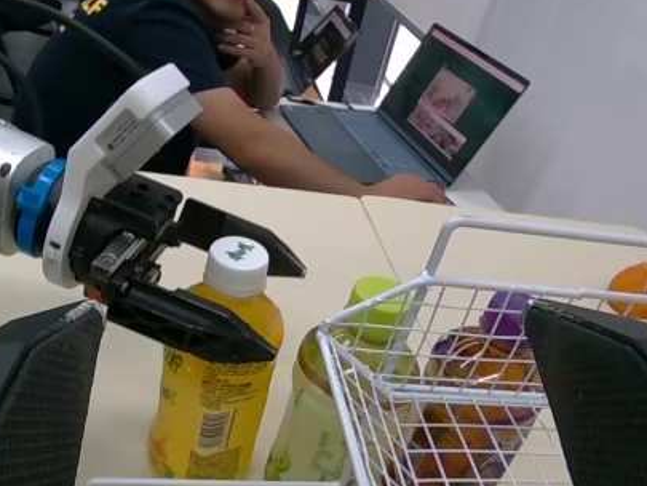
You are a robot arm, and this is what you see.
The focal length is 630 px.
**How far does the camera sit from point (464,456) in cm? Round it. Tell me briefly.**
Point (464,456) sits about 32 centimeters away.

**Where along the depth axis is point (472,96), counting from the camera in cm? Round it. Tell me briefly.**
117 centimeters from the camera.

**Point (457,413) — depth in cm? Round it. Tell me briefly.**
Maybe 31 centimeters.

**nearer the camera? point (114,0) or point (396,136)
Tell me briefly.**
Point (114,0) is closer.

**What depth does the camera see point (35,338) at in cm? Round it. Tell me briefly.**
Close to 7 centimeters.

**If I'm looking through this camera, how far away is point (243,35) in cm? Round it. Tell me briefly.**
It's 101 centimeters away.

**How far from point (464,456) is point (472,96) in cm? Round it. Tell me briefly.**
My estimate is 94 centimeters.

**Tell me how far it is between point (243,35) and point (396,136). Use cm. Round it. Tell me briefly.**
42 centimeters or so.

